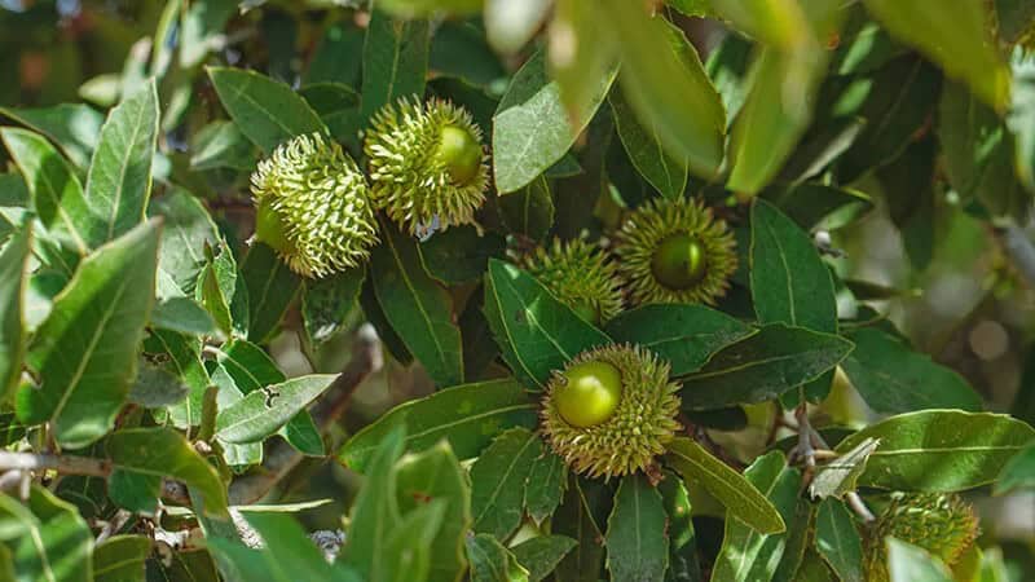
1. From where this photo was taken, how far away is the green acorn at (313, 207)? [mm] Format: JSON
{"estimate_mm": 381}
2. Depth check: which is nearer the camera, the spot at pixel (274, 283) or the green leaf at (92, 342)? Format: JSON
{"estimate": "green leaf at (92, 342)"}
3. I'm trying to tell which is farther from the camera, the spot at pixel (267, 415) or the spot at pixel (547, 263). Format: JSON
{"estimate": "spot at pixel (547, 263)"}
4. How far apart, point to point, are the green leaf at (92, 342) and the green acorn at (313, 207)? [mm] Format: JSON
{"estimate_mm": 72}
5. Give me the depth of the spot at pixel (88, 343). [mm] Format: JSON
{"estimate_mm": 323}
6. What is the Euclidean distance between the spot at pixel (274, 283) and the spot at pixel (547, 263)? [mm] Format: JSON
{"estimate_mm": 60}
